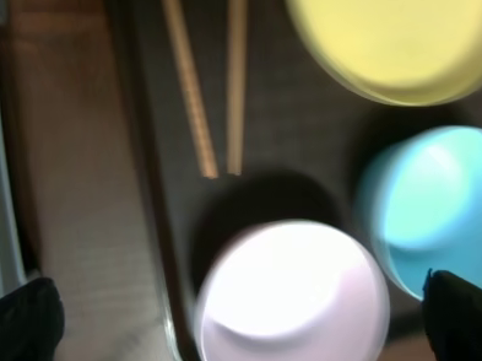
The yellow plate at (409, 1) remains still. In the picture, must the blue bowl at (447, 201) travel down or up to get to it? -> up
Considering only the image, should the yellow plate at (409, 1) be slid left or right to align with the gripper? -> left
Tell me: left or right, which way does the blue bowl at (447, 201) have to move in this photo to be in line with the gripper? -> left
